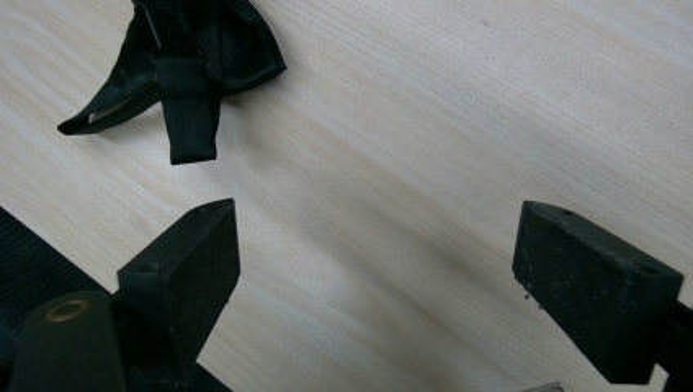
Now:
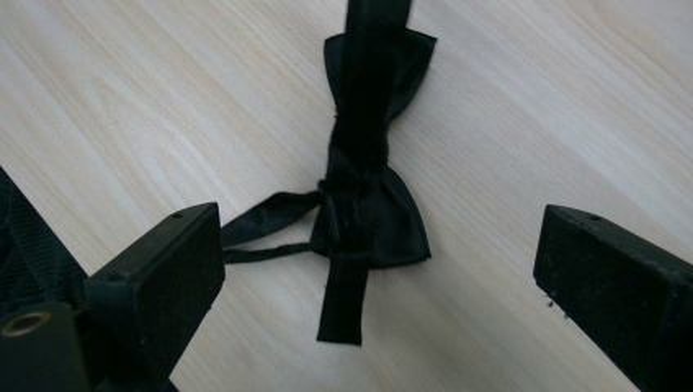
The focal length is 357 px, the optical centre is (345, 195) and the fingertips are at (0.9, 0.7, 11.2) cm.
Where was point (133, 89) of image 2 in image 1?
out of view
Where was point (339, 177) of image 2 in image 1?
out of view
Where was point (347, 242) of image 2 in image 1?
[170, 46]
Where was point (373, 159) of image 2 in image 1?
out of view
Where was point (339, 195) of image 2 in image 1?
[157, 5]
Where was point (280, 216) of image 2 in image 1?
[138, 72]
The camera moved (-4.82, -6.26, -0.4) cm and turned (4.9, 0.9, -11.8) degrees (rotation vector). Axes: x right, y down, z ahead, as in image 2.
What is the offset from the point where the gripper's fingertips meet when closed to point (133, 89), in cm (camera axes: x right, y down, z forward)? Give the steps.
In image 1: out of view, so can't triangulate
Depth ≈ 17.3 cm
Right of the camera = (x − centre x) × depth / focal length = (133 − 345) × 17.3 / 357 = -10.3 cm
Down from the camera = (y − centre y) × depth / focal length = (89 − 195) × 17.3 / 357 = -5.1 cm
Offset = (right, down, depth) − fingertips = (-10.3, -5.1, 17.3) − (0.9, 0.7, 11.2) = (-11.2, -5.8, 6.1) cm
Is that point where the fingertips would close? no
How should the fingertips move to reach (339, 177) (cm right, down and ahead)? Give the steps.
In image 1: out of view, so can't triangulate
Depth ≈ 12.7 cm
Right of the camera = (x − centre x) × depth / focal length = (339 − 345) × 12.7 / 357 = -0.2 cm
Down from the camera = (y − centre y) × depth / focal length = (177 − 195) × 12.7 / 357 = -0.6 cm
Offset = (right, down, depth) − fingertips = (-0.2, -0.6, 12.7) − (0.9, 0.7, 11.2) = (-1.1, -1.3, 1.5) cm
Is that point where the fingertips would close? no
